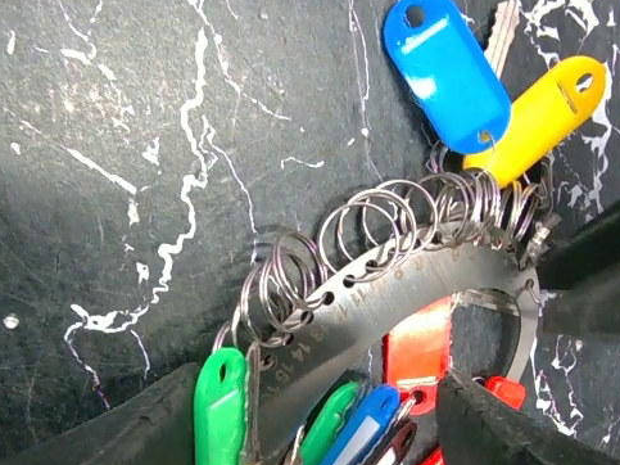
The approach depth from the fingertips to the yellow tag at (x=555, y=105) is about 0.069 m.
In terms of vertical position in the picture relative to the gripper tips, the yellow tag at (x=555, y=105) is further up.
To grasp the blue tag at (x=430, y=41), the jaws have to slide right.
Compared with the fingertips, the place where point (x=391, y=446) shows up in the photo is lower.
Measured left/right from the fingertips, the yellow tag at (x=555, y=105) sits 0.070 m right.
